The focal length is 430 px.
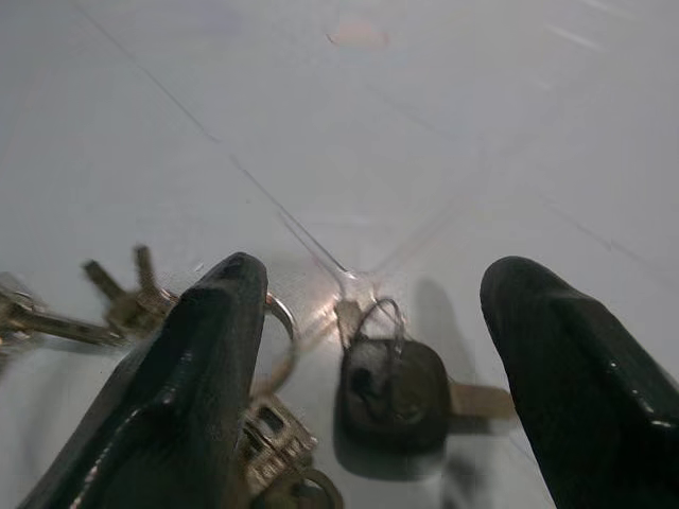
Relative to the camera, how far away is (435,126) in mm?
223

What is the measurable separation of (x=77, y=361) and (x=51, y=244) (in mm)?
47

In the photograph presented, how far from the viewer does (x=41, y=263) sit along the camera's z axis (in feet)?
0.458

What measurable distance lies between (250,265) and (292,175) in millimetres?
96

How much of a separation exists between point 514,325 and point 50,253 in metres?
0.143

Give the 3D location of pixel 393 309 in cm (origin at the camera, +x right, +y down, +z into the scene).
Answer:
(1.8, 2.0, 14.0)

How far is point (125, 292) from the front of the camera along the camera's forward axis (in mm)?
136

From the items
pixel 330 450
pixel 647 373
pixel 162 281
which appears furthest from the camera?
pixel 162 281

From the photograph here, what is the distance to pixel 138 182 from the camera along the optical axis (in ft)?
0.576

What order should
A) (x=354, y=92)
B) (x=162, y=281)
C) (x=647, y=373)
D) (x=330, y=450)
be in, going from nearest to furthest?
1. (x=647, y=373)
2. (x=330, y=450)
3. (x=162, y=281)
4. (x=354, y=92)

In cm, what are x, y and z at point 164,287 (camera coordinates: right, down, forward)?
(-5.6, 1.3, 13.9)

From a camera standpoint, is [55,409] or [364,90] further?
[364,90]

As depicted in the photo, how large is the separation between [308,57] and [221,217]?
0.156 meters

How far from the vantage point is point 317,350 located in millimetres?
128

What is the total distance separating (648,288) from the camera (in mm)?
156

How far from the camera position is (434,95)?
0.811 ft

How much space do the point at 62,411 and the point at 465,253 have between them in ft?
0.445

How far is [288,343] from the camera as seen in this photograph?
0.424 ft

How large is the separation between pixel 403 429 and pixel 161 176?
0.137 meters

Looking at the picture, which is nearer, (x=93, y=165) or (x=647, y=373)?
(x=647, y=373)

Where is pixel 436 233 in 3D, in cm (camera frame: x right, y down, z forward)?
(3.8, -0.5, 16.8)

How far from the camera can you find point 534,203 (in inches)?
7.29

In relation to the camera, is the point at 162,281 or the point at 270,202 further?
the point at 270,202
